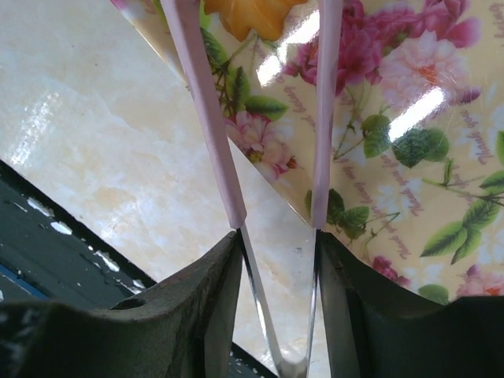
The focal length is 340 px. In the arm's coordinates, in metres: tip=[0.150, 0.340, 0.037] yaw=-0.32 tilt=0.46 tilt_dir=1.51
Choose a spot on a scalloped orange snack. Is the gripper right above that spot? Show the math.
Scalloped orange snack: pixel (258, 15)
Where the gripper would land: (287, 212)
Gap right in the image ≈ -0.010 m
Gap up in the image ≈ 0.087 m
Image right, in the arm's axes = (cos(yaw), sin(yaw)) = (cos(-0.32), sin(-0.32)) = (0.949, -0.315)
Image up, in the arm's axes = (-sin(yaw), cos(yaw)) = (0.315, 0.949)
Move = gap right × image right + gap up × image up = -0.010 × (0.949, -0.315) + 0.087 × (0.315, 0.949) = (0.018, 0.086) m
Goal = tip + move = (0.150, 0.340) + (0.018, 0.086) = (0.168, 0.426) m
Distance to move = √(0.018² + 0.086²) = 0.088 m
Lined up (within 0.02 m)? 0.088 ≥ 0.02, so no
